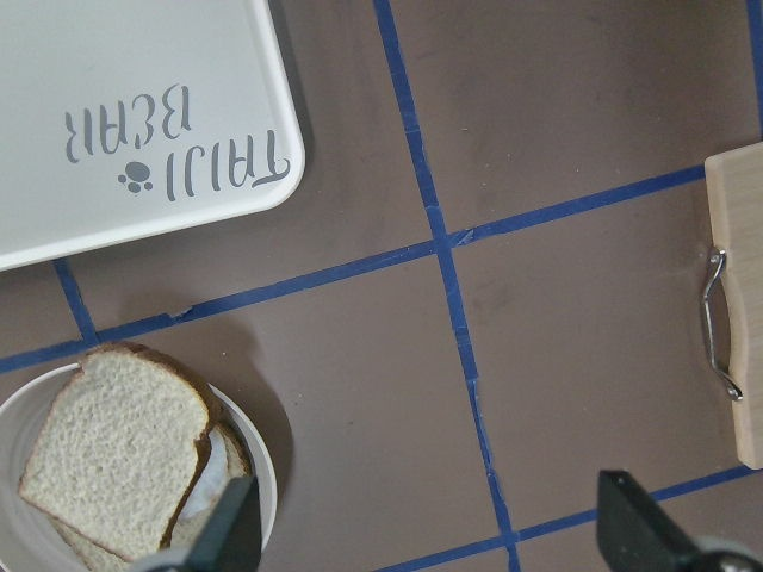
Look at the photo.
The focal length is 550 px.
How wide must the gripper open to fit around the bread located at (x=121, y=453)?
About 10.2 centimetres, judging by the image.
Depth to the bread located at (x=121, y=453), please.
Its depth is about 34.7 centimetres.
